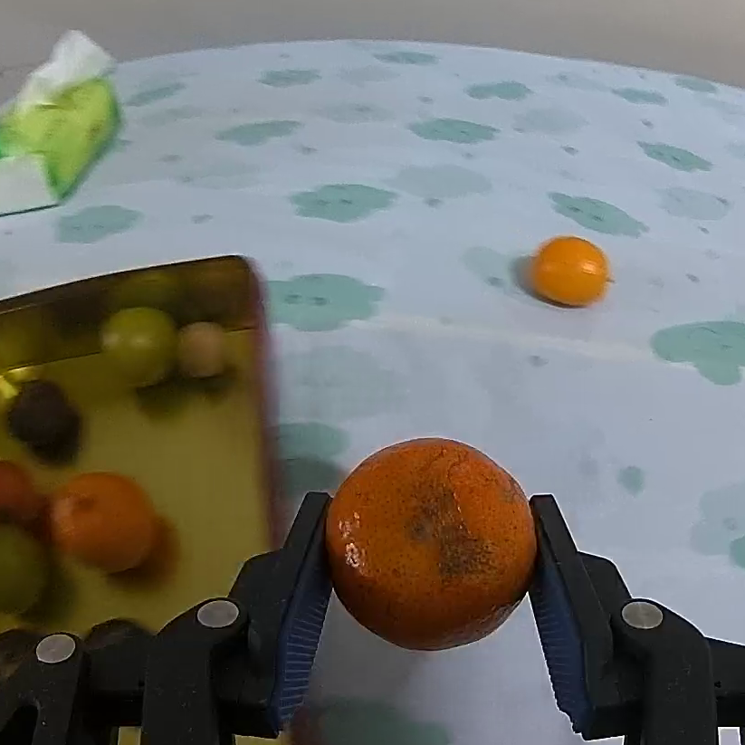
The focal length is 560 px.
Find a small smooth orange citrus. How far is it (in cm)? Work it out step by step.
Location: (570, 269)
Edges: (530, 271), (608, 271)
Apparent size = 608 - 530 = 78 px
True size ≈ 4.0 cm
Distance = focal length * true size / apparent size = 560 * 4.0 / 78 = 28.7 cm
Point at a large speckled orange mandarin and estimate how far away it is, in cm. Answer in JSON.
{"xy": [430, 543], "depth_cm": 9.2}
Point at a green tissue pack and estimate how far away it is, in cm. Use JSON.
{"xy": [50, 140], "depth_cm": 32.8}
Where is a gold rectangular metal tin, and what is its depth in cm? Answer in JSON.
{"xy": [186, 550], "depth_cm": 19.4}
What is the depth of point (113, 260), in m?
0.30
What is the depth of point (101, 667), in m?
0.06
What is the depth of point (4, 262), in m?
0.31
